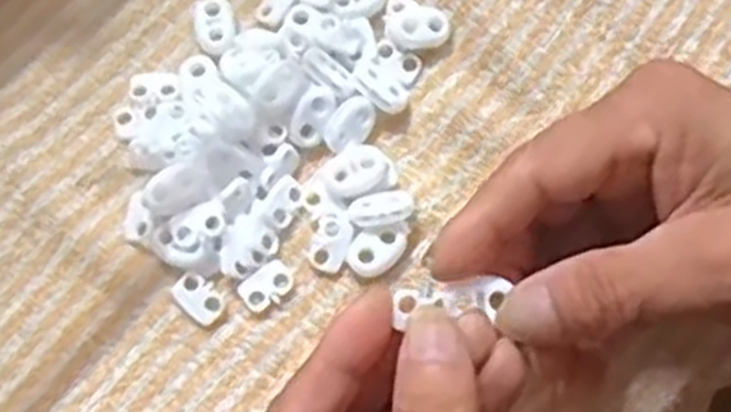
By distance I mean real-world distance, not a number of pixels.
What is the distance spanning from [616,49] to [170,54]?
0.164 meters

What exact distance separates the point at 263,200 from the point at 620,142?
126mm

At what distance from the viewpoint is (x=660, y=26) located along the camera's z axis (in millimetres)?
370

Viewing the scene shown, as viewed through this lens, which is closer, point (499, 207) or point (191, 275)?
point (499, 207)

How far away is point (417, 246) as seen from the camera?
35.0 centimetres

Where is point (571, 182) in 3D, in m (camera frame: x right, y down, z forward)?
(0.057, -0.007, 0.281)

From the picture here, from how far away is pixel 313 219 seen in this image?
349mm

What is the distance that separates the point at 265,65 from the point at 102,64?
6.4 cm

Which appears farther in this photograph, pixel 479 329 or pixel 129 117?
pixel 129 117

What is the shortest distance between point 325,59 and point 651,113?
12.4 centimetres

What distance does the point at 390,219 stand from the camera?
34.5 centimetres

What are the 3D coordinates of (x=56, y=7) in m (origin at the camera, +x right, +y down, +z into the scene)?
(-0.118, -0.076, 0.374)

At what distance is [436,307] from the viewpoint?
281 mm

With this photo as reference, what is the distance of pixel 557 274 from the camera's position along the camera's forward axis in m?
0.286

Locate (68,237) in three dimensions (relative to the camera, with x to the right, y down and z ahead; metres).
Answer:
(-0.104, 0.011, 0.348)

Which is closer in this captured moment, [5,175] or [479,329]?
[479,329]

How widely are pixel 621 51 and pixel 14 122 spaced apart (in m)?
0.223

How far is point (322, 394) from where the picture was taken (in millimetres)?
276

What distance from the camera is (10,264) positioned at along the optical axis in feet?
1.136

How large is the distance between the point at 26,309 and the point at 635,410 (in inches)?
8.14

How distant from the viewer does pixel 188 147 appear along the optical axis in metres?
0.347
